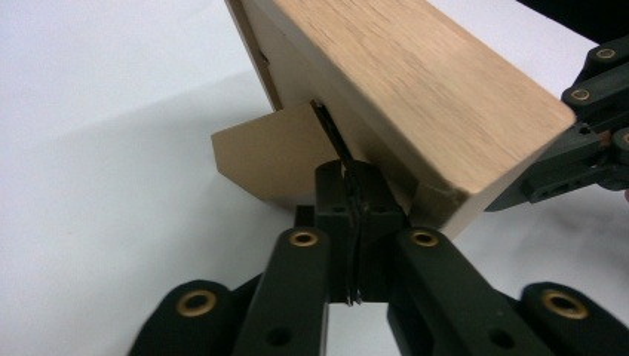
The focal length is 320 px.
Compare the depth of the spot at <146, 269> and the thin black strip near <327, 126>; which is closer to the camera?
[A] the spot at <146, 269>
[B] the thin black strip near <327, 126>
[B]
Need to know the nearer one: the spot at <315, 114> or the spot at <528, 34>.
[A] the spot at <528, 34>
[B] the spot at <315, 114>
[B]
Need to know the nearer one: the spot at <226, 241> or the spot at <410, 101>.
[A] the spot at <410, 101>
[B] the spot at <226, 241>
[A]
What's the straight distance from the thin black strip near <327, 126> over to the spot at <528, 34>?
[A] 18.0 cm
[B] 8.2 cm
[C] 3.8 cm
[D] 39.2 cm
[D]
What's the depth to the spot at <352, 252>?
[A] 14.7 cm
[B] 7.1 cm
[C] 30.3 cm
[B]
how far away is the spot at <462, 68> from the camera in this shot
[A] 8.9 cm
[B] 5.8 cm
[B]
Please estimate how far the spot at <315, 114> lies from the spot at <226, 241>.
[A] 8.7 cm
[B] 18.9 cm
[A]
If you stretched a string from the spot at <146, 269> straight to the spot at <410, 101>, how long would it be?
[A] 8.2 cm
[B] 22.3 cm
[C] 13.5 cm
[C]
